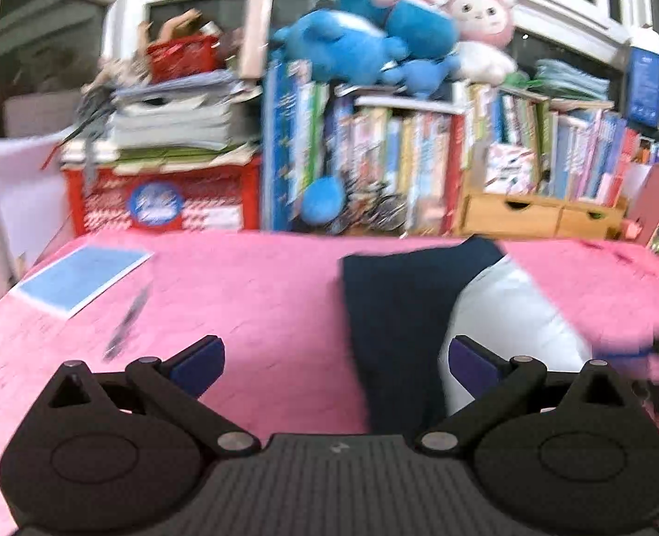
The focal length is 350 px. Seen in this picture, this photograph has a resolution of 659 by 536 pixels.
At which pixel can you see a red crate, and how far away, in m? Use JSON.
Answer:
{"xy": [163, 200], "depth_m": 0.522}

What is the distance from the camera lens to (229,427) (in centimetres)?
6.5

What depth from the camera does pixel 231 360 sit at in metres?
0.30

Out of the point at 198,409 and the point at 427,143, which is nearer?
the point at 198,409

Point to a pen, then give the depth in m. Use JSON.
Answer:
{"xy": [126, 321], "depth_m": 0.325}

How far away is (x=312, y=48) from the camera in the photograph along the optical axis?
0.48 meters

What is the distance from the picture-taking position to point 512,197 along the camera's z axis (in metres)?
0.59

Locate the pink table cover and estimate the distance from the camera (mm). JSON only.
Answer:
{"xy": [257, 307], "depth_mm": 377}

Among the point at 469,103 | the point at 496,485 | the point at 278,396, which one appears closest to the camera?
the point at 496,485

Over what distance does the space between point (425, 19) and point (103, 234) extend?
668 mm

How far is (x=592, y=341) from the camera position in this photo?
326mm

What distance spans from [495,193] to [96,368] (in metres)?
0.66

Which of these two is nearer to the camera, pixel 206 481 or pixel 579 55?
pixel 206 481

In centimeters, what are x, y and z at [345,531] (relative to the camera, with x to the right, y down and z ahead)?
(0.2, 3.8, 4.0)

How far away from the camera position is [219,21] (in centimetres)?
57.9

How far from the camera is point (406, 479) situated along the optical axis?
50 mm

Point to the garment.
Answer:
[438,307]

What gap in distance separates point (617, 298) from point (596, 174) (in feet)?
1.20

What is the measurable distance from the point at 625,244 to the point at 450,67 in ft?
1.70

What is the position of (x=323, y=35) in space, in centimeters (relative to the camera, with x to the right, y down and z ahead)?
(-1.1, -35.8, 45.1)

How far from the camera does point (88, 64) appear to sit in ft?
1.65
